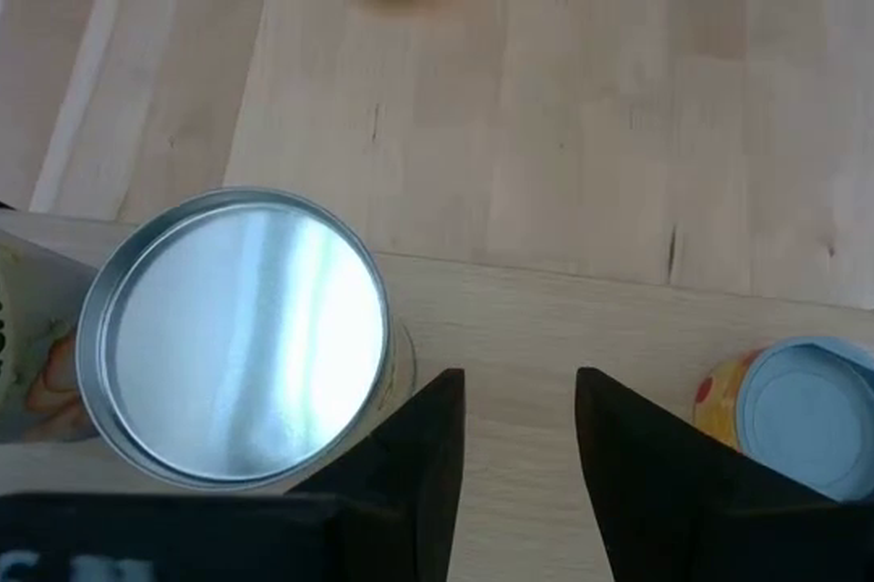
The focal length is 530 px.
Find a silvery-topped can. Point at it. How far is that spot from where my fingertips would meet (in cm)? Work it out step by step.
Where the fingertips would meet: pixel (517, 388), depth ≈ 11.0 cm
Silvery-topped can: pixel (238, 356), depth ≈ 11.6 cm
Ahead = object depth - fingertip depth = 11.6 - 11.0 = 0.6 cm
Right of the fingertips ≈ -6.1 cm
Down from the fingertips ≈ -0.6 cm
Total distance = √(ahead² + right² + down²) = √(0.6² + (-6.1)² + (-0.6)²) = 6.2 cm
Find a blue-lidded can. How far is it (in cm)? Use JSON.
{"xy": [814, 416], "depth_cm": 19.0}
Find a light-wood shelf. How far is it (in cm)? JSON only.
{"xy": [512, 338], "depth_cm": 21.7}
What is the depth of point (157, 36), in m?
0.29
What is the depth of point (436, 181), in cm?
27.9
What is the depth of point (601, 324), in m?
0.22
